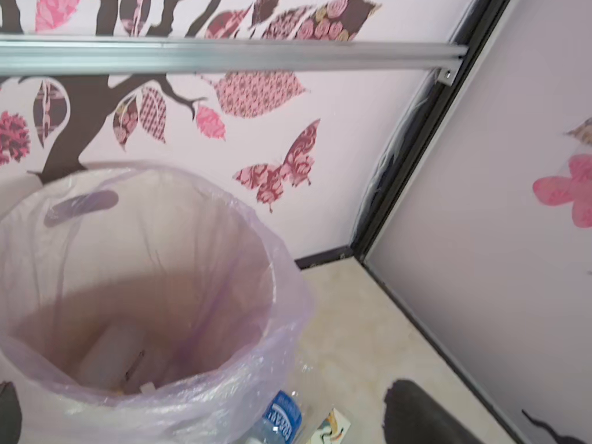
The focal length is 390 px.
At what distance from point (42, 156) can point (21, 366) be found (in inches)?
11.03

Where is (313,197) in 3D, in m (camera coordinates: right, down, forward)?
(0.027, -0.049, 0.815)

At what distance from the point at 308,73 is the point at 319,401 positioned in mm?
466

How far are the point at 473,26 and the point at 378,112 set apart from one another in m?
0.184

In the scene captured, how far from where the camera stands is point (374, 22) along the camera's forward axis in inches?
23.53

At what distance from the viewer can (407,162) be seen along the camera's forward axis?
84.4cm

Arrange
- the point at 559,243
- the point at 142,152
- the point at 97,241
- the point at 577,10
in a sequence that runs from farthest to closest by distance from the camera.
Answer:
the point at 559,243
the point at 577,10
the point at 142,152
the point at 97,241

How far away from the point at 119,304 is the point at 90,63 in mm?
315

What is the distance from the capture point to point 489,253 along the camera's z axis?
2.555 feet

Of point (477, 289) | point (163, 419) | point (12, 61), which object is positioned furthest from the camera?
point (477, 289)

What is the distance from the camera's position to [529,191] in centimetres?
71.3

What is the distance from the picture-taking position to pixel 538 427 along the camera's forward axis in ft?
2.554

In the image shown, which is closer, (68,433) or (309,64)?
(68,433)

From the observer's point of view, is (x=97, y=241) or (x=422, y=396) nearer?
(x=422, y=396)

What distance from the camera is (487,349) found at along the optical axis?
0.815 metres

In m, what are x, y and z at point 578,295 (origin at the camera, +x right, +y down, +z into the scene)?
(0.391, 0.093, 0.697)

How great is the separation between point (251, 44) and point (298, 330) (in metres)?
0.312

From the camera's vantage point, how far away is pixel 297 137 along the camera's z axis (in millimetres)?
678

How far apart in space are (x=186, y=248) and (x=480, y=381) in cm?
62.1

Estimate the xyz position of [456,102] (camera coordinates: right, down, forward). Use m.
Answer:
(0.271, -0.202, 0.766)

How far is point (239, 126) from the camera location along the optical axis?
0.584 metres

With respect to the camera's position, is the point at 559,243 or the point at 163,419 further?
the point at 559,243

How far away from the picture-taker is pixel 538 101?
2.231 ft
